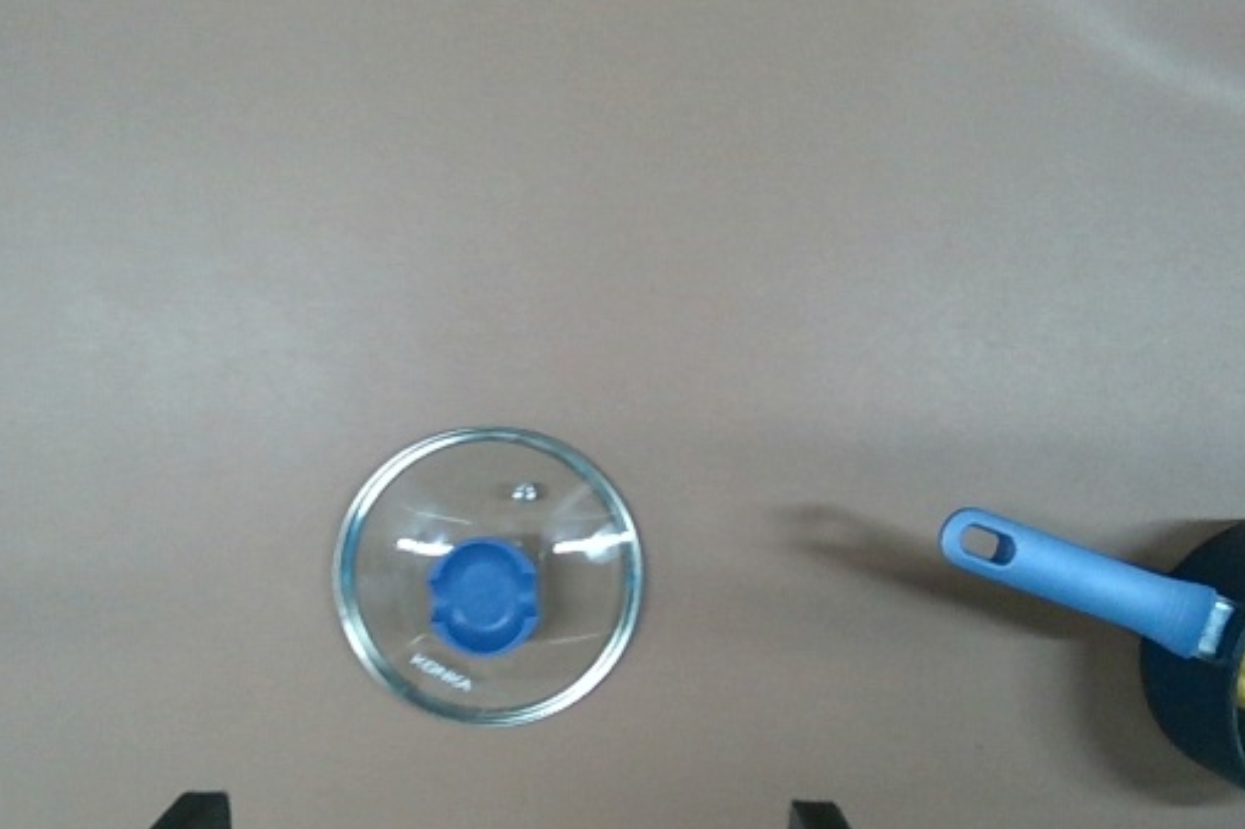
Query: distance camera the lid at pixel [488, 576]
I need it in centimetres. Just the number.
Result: 48.7
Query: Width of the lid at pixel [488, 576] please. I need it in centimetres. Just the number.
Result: 17.5
